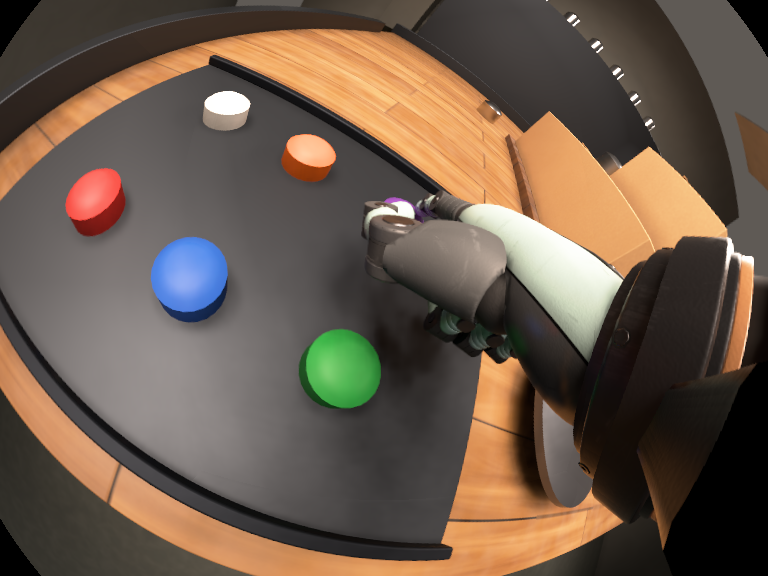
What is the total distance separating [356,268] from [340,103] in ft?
1.055

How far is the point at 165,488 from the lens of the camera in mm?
62

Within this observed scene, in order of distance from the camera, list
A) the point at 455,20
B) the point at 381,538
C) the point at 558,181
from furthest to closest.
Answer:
the point at 455,20 > the point at 558,181 > the point at 381,538

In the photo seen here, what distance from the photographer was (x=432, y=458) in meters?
0.144

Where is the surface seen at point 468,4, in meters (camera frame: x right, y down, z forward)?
(0.488, -1.637, 0.879)

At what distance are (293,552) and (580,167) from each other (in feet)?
2.341

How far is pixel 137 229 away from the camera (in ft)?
0.349

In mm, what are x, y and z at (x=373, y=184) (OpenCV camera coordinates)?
(-9, -91, 225)

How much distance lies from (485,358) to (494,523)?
18.2cm

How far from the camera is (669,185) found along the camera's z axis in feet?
0.809

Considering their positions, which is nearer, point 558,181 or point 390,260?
point 390,260

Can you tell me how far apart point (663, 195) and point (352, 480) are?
22.31 inches

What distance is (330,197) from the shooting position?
19.2cm

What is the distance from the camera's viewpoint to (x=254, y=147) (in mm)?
174

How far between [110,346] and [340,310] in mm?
132

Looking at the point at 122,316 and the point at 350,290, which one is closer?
the point at 122,316

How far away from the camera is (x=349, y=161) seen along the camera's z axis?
22.3 centimetres

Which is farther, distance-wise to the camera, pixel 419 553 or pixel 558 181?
pixel 558 181

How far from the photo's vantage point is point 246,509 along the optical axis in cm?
8.0

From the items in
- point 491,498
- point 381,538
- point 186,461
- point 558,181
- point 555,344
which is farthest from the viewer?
point 558,181

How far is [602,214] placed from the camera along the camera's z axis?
0.333 m

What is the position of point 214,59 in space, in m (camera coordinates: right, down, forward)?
(-0.191, -0.257, 0.182)

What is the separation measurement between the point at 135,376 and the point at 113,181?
0.353 ft
